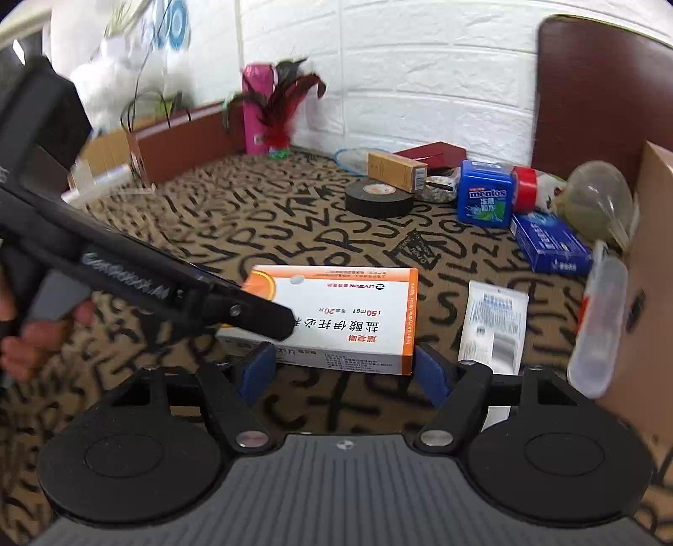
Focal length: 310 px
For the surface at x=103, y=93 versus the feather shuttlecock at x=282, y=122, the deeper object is the surface at x=103, y=93.
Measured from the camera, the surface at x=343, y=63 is 0.447 metres away.
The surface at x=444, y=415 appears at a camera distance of 0.065 metres.
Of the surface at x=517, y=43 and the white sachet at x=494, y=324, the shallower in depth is the white sachet at x=494, y=324.
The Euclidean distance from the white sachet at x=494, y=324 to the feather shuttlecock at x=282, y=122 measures 0.489 metres.
